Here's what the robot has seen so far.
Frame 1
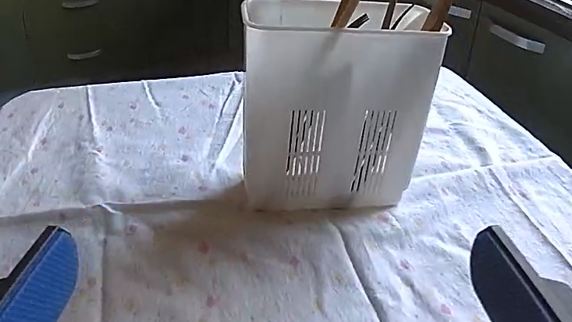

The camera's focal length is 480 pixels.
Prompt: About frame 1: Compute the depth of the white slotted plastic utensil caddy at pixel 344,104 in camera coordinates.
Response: 0.333 metres.

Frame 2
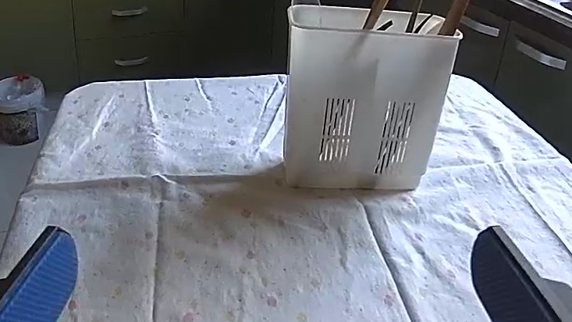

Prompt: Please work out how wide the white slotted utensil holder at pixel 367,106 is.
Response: 0.136 metres.

